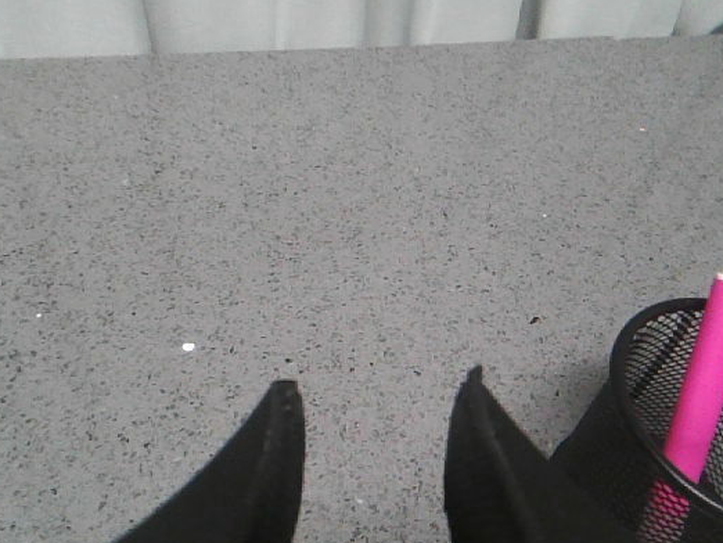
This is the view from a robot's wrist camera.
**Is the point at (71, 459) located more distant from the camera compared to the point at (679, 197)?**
no

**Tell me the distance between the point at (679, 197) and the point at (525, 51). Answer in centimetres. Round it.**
18cm

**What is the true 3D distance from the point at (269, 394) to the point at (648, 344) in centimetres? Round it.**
21cm

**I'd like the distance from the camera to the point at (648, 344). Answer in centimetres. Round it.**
27cm

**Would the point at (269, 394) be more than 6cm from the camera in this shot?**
yes

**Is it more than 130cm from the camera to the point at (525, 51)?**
no

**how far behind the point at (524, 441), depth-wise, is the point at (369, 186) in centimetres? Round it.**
33cm

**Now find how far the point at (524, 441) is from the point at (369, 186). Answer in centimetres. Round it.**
34cm

